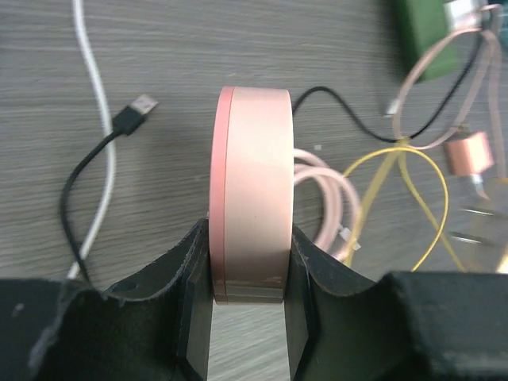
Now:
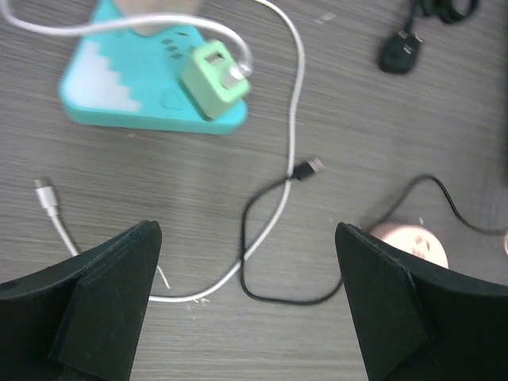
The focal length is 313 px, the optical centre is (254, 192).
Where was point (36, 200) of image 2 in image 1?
out of view
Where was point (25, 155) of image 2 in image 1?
out of view
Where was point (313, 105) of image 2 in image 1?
[116, 19]
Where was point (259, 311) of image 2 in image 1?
hidden
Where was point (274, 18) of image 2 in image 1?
out of view
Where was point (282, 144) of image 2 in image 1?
[81, 86]
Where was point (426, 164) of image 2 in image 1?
[306, 74]
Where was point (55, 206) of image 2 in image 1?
out of view
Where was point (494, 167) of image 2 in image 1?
[385, 62]
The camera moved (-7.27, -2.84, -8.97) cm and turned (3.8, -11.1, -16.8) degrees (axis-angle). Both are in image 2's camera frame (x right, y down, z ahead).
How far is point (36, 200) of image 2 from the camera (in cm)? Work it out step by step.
Same point in image 1: out of view, so can't triangulate
Depth ≈ 24.3 cm
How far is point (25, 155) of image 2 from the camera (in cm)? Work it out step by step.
Same point in image 1: out of view, so can't triangulate
Depth ≈ 24.0 cm
